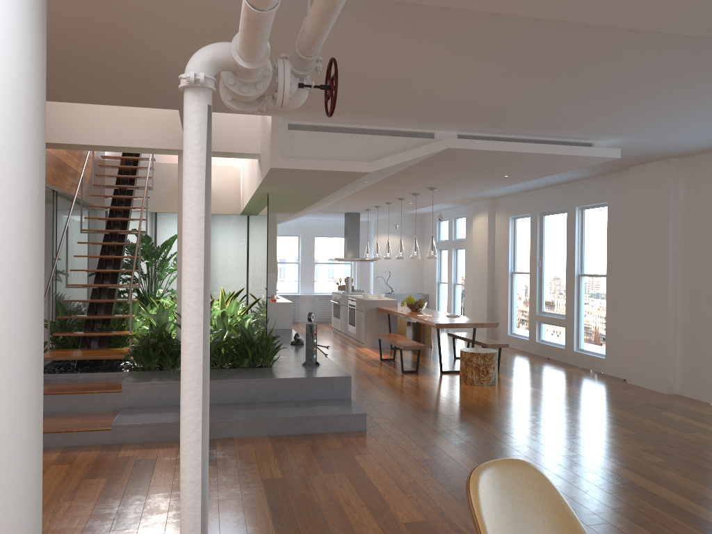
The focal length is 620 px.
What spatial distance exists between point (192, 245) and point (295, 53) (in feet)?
3.51

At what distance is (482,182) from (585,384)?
283 cm

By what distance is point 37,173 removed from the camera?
2130 millimetres

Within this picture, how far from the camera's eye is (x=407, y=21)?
125 inches

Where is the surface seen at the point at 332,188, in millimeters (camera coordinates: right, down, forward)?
(-253, -849, 6692)

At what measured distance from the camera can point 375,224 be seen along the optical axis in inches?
598

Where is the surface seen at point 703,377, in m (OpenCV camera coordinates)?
(3.78, 1.21, 6.72)

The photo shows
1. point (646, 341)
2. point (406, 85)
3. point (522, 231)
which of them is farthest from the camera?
point (522, 231)

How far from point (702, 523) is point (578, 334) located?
18.9ft

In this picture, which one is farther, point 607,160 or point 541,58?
point 607,160

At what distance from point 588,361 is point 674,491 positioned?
16.0 ft

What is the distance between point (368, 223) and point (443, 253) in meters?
2.23

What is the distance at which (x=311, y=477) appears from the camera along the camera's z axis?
419 cm

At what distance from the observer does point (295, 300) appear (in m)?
15.2

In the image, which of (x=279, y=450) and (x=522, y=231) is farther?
(x=522, y=231)

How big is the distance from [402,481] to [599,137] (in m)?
3.84

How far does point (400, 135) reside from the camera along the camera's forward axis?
5.71 metres

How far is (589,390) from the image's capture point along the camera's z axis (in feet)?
23.8

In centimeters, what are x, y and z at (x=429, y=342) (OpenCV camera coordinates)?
(127, 131, 1071)

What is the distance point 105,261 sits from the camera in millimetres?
7534

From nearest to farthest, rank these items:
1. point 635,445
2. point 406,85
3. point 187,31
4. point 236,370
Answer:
point 187,31 < point 406,85 < point 635,445 < point 236,370

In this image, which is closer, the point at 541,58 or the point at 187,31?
the point at 187,31

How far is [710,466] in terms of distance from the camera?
4.53 m
